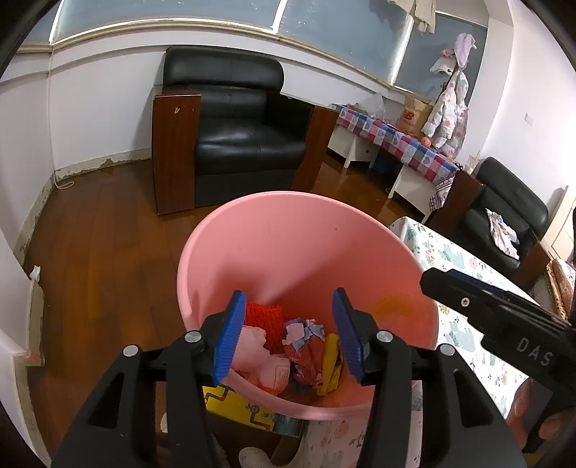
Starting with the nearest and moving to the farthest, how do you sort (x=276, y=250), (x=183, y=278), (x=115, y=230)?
(x=183, y=278)
(x=276, y=250)
(x=115, y=230)

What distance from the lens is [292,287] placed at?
1.051 ft

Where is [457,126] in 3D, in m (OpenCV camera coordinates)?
(1.453, -0.951, 1.323)

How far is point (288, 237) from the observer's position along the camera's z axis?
0.27 meters

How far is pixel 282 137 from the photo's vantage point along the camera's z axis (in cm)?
104.5

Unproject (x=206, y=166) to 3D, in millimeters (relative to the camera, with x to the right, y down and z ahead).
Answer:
(-344, -291, 839)

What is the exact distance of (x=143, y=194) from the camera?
3.248 feet

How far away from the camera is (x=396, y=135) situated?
1431mm

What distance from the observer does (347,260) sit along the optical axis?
0.28 metres

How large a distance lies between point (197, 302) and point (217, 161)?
82.2cm

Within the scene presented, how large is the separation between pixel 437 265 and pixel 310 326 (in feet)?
0.70

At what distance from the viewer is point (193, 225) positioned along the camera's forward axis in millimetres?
913

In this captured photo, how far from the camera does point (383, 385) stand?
0.05 meters

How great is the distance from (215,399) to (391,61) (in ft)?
9.63

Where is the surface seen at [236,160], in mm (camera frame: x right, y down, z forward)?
(-228, -330, 895)

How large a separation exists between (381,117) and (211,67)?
4.802 ft

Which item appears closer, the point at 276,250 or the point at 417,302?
the point at 417,302

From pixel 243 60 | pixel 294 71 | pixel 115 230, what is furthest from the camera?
pixel 294 71

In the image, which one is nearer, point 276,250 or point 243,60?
point 276,250

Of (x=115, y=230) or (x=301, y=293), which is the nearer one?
(x=301, y=293)

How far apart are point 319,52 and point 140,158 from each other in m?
1.60

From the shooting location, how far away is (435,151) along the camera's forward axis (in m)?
1.39

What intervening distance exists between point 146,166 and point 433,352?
5.257ft
